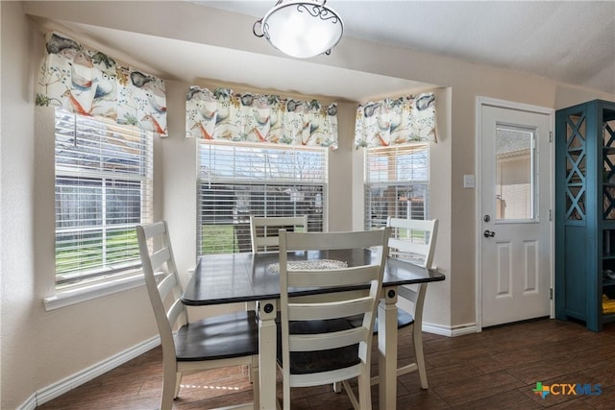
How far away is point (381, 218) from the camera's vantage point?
2795 mm

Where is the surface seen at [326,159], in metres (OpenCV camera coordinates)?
(0.18, -0.44, 2.82)

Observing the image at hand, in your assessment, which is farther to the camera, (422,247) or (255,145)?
(255,145)

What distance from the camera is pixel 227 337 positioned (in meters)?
1.42

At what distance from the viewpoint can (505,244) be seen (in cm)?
262

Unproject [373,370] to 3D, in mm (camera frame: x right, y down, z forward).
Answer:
(438, 1100, 1903)

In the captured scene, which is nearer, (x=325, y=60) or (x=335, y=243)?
(x=335, y=243)

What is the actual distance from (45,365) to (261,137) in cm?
207

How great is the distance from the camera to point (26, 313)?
156cm

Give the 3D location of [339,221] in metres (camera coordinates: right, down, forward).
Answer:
(0.32, 0.16, 2.85)

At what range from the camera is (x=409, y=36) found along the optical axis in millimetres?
2188

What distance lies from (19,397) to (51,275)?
63 cm

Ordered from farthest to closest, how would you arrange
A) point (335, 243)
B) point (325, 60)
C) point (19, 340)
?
1. point (325, 60)
2. point (19, 340)
3. point (335, 243)

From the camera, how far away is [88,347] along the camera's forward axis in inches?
72.7

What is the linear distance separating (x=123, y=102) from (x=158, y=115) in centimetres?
25

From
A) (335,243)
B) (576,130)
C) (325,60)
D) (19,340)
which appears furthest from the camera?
(576,130)

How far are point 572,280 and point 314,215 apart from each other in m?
2.48

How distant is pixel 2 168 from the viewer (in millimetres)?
1427

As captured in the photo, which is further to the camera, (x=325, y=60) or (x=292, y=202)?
(x=292, y=202)

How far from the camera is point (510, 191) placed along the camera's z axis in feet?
8.66

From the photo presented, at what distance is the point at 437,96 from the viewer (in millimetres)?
2477

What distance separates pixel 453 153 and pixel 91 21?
2.68 meters

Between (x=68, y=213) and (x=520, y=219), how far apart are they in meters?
3.60
